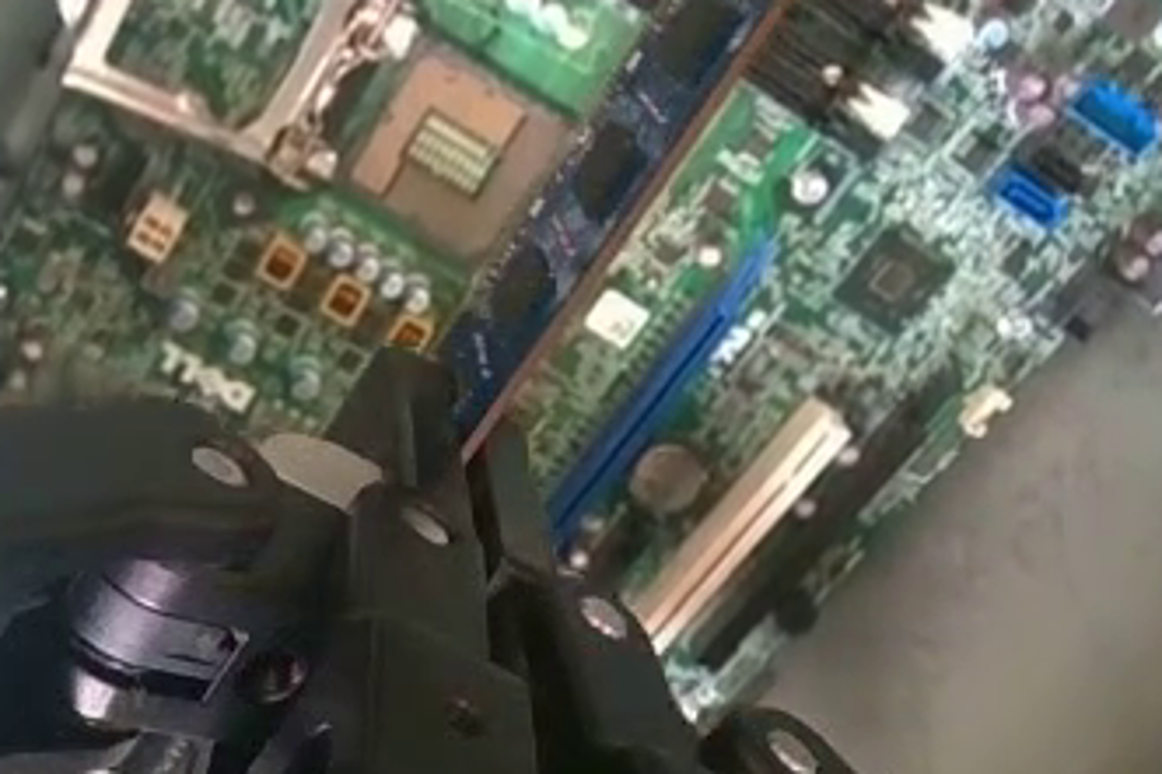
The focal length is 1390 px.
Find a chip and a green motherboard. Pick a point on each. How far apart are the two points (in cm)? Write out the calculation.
Chip: pixel (897, 274), depth ~ 34.4 cm
Green motherboard: pixel (330, 75), depth ~ 32.0 cm
Gap across the image ~ 14.7 cm
Depth gap = 34.4 - 32.0 = 2.4 cm
Distance = sqrt(gap across the image**2 + depth gap**2) = sqrt(14.7**2 + 2.4**2) = 14.9 cm
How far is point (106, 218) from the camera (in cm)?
34.4
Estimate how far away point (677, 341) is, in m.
0.347
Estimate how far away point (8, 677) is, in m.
0.103
